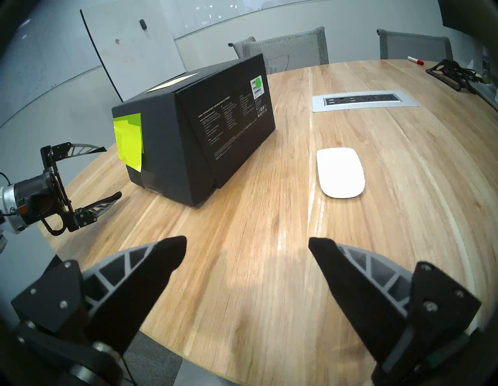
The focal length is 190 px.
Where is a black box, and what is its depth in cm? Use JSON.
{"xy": [204, 122], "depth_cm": 25.4}
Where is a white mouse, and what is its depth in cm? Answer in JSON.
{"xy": [341, 176], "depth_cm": 24.7}
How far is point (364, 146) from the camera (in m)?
0.29
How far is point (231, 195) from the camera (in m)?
0.29
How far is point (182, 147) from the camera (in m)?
0.24
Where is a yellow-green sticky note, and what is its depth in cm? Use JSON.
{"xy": [127, 126], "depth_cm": 30.5}
